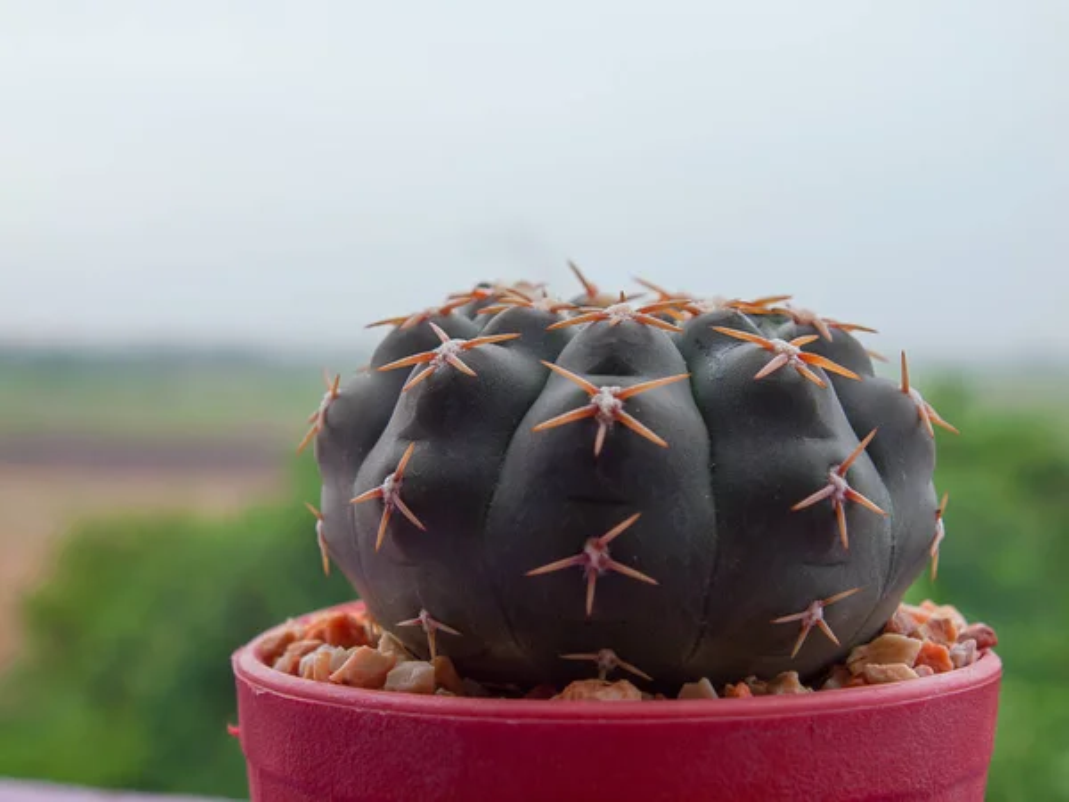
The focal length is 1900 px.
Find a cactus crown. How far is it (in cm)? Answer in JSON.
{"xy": [628, 487], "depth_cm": 16.8}
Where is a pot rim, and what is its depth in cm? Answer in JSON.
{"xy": [590, 710], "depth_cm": 16.5}
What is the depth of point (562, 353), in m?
0.179
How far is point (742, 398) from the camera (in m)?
0.174
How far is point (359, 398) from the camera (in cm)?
19.1
